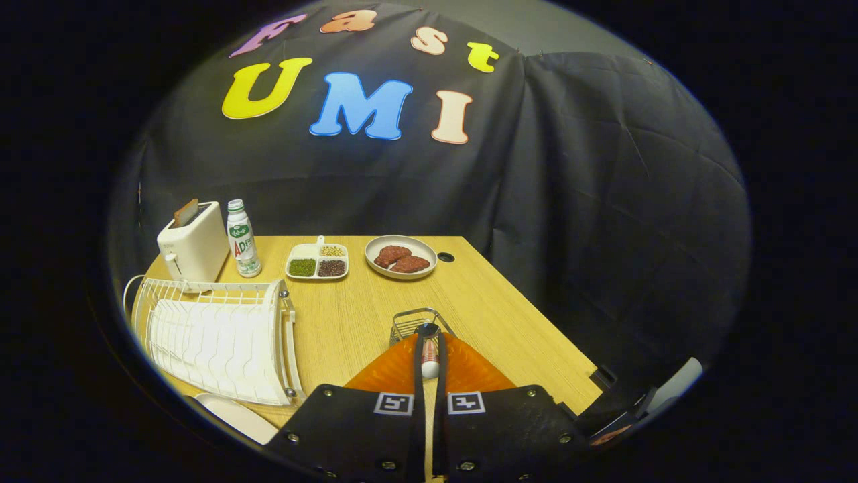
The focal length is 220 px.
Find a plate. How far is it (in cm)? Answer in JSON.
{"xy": [421, 250], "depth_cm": 63.6}
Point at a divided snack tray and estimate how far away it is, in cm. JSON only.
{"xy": [308, 250], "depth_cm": 51.1}
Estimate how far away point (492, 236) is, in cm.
107.0
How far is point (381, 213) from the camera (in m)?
0.83
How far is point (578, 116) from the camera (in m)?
0.60
